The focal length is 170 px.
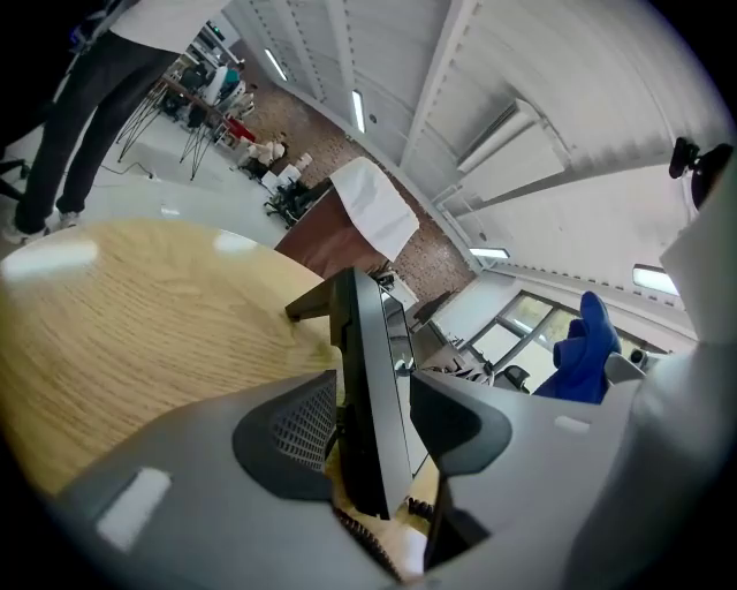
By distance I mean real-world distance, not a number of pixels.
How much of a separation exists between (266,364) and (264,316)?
5.4 cm

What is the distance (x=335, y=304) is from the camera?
0.142 meters

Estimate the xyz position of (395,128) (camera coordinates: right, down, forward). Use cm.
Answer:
(48.5, -315.1, 266.0)

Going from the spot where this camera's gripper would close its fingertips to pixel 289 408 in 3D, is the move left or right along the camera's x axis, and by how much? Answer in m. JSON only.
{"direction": "left", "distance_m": 0.037}

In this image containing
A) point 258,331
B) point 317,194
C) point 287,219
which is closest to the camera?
point 258,331

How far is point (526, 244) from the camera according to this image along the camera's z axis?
241.3 centimetres

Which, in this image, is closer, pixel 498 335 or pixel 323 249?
pixel 323 249

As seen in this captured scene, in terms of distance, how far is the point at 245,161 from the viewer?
259.4cm

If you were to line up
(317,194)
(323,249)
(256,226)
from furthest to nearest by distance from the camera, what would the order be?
(317,194) → (256,226) → (323,249)

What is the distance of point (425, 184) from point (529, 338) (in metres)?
3.835

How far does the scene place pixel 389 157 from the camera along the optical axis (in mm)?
3723

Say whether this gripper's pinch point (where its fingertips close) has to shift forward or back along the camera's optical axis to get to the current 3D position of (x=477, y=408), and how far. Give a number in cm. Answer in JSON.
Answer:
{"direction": "back", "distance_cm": 6.3}

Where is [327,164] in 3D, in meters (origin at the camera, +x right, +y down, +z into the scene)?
(-1.057, -3.078, 3.666)

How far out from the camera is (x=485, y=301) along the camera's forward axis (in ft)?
11.584

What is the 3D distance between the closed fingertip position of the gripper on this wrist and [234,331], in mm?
124

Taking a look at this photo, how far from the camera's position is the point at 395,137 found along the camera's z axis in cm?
293.7

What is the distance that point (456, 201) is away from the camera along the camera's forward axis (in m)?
3.132

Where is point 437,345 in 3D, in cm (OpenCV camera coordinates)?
(87.1, 73.3, 214.6)

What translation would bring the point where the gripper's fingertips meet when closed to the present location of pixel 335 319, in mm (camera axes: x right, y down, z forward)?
(-36, -29, 28)

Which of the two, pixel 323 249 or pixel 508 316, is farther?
pixel 508 316

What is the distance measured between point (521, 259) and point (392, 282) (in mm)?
2717

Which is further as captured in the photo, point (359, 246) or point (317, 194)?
point (317, 194)

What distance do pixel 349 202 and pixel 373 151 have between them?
4.334 meters

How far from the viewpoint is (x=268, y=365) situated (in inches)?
5.02

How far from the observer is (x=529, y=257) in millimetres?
2571

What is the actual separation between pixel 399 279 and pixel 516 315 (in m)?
2.623

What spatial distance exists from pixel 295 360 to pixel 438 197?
426.7cm
